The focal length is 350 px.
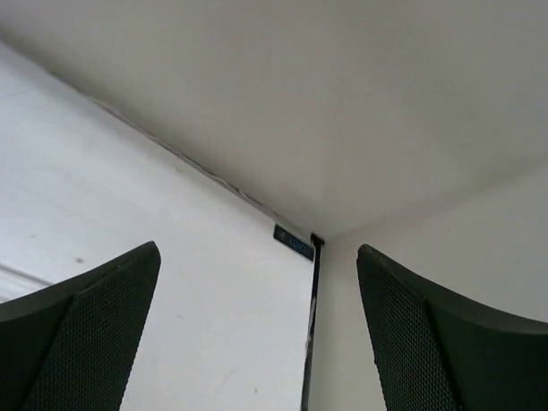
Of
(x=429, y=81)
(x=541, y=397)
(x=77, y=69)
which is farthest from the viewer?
(x=77, y=69)

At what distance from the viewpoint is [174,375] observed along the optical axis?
0.434 meters

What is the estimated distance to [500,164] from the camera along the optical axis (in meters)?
0.492

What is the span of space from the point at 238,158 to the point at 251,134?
60 mm

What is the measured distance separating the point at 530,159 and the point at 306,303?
15.92 inches

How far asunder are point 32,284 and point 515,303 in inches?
21.68

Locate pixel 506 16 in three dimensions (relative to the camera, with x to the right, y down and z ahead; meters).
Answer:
(0.231, -0.187, 0.349)

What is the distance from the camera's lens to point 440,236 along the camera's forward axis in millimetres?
522

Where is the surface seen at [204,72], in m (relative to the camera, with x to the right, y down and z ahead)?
(-0.089, -0.169, 0.449)

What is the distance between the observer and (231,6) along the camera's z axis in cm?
37.5

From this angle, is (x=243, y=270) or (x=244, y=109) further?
(x=243, y=270)

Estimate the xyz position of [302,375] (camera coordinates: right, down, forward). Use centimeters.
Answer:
(4.6, 27.6, 56.0)

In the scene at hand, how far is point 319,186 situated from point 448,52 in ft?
0.953

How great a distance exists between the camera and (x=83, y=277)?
100 mm

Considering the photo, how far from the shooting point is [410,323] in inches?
3.61

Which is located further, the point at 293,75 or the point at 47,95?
the point at 47,95

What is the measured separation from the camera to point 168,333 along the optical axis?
0.451 meters

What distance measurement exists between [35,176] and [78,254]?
109 millimetres

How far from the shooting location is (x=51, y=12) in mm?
406

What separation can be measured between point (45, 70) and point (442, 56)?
508mm

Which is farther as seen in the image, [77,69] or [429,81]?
[77,69]

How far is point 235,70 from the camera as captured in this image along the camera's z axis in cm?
44.1

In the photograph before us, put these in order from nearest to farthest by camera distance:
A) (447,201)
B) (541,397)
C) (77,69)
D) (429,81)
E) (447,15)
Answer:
1. (541,397)
2. (447,15)
3. (429,81)
4. (77,69)
5. (447,201)
